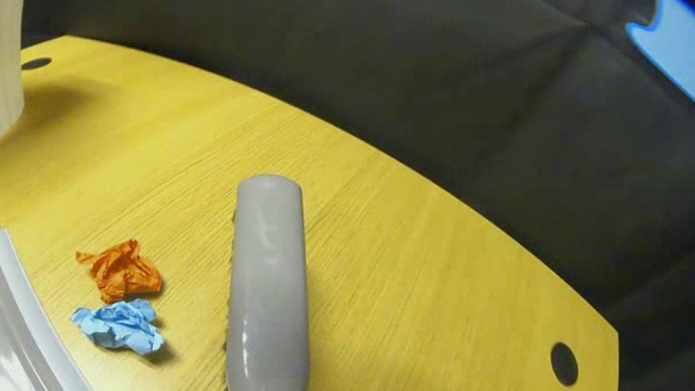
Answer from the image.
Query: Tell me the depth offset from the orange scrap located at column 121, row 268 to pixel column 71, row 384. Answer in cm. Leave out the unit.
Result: -5.7
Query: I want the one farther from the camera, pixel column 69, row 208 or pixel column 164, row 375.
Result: pixel column 69, row 208
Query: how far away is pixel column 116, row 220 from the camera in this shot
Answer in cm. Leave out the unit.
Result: 21.5
